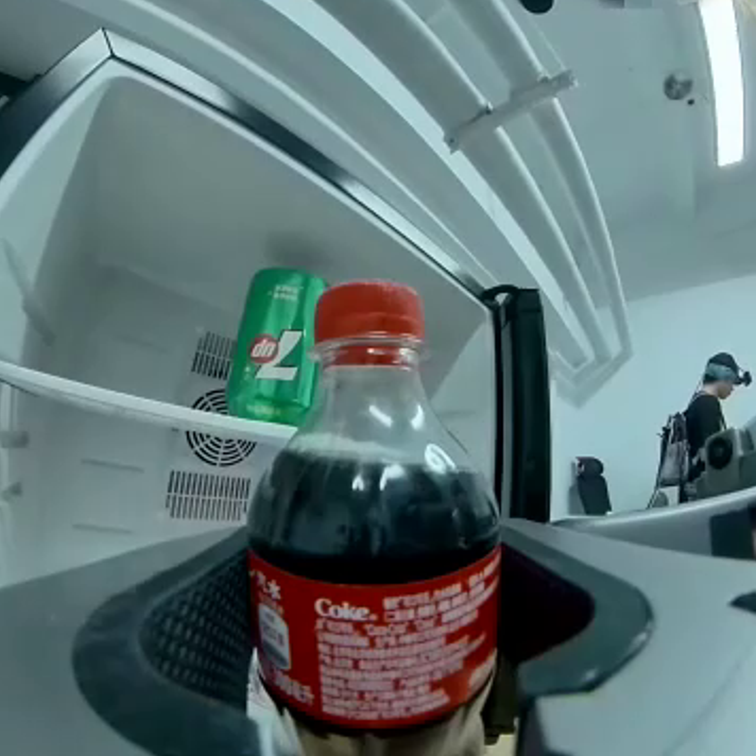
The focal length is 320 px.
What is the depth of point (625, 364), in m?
2.295
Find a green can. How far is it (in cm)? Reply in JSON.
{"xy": [275, 372], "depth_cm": 19.1}
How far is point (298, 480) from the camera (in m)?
0.078
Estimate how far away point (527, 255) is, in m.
1.459
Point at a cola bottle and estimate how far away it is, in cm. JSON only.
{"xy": [372, 523], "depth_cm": 6.5}
